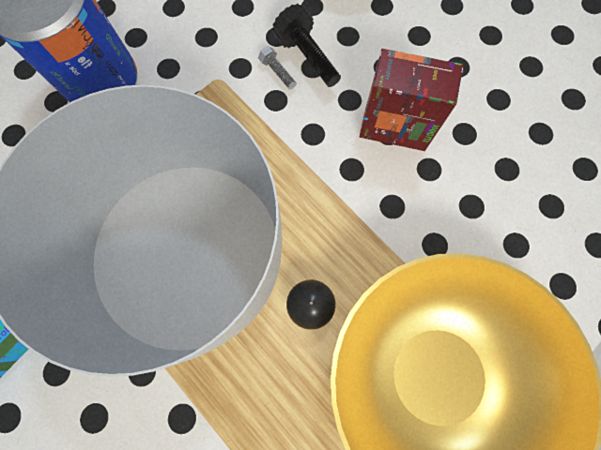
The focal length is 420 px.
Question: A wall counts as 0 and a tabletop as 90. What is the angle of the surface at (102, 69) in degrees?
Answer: 0

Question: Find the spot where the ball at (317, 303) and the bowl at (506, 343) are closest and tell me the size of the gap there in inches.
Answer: 0.7

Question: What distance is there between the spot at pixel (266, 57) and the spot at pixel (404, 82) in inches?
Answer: 6.0

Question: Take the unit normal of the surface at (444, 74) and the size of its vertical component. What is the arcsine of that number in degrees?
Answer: 90

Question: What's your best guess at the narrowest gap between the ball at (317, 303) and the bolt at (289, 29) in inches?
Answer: 7.1

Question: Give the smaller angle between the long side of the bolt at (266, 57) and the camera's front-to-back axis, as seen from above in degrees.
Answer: 34

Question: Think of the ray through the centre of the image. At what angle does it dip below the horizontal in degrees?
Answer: 76

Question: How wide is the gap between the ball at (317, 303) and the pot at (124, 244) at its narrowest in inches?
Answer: 0.5

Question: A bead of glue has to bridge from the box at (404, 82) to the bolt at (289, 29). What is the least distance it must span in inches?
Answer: 1.2

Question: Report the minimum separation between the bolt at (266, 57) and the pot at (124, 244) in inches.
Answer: 3.9

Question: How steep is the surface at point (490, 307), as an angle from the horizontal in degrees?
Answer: 45

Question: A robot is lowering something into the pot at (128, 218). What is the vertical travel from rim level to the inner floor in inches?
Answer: 4.8

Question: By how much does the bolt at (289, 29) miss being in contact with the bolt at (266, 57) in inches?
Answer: 0.3

